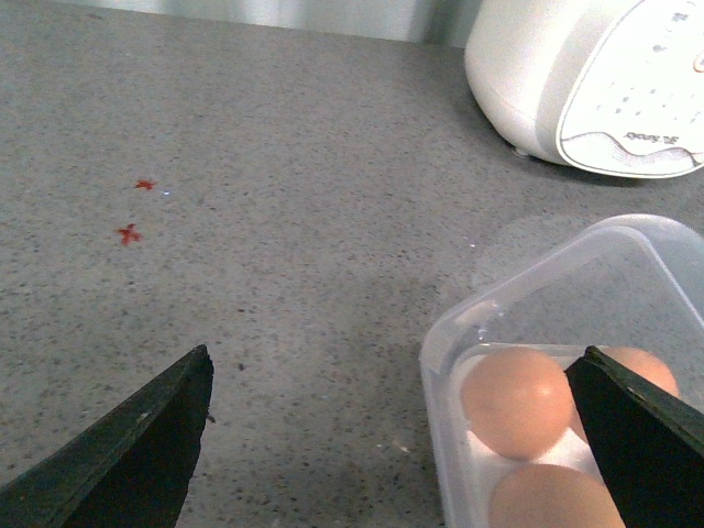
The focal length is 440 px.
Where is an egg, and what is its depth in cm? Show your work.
Position in the image: (517, 395)
Endpoints: (480, 439), (556, 363)
Apparent span = sqrt((556 - 480)^2 + (439 - 363)^2) = 107 px
Physical span ≈ 4.1 cm
Depth = focal length * physical span / apparent span = 440 * 4.1 / 107 = 16.9 cm
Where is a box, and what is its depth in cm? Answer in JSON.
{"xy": [622, 285], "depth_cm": 29.7}
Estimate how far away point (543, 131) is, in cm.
33.6
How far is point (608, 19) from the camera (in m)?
0.27
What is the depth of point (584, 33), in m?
0.29
